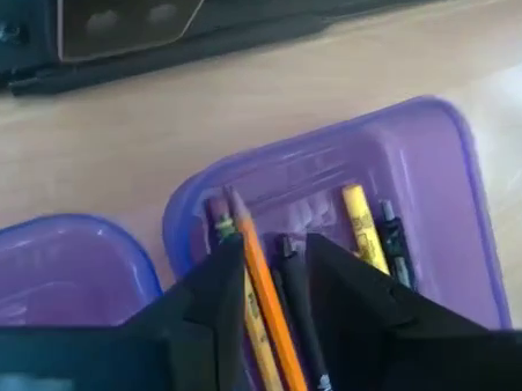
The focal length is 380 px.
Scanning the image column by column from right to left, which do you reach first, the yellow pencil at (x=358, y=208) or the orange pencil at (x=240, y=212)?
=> the yellow pencil
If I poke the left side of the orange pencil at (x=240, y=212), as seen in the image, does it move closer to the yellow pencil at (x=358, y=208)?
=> yes
